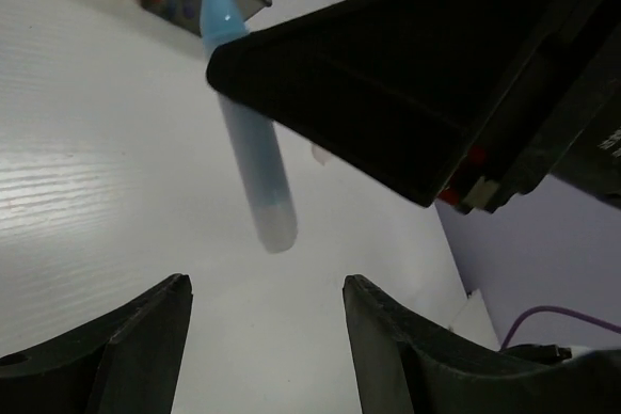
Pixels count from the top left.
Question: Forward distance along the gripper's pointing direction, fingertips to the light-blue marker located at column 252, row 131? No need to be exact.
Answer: Still 3 cm.

